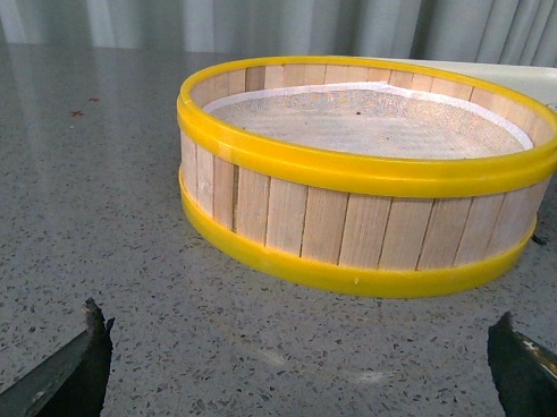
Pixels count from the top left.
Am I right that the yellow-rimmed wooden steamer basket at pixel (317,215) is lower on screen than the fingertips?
No.
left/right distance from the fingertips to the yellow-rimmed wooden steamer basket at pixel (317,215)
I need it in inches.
Roughly 0.7in to the right.
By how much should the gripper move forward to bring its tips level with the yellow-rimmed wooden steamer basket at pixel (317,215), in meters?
Around 0.100m to go.
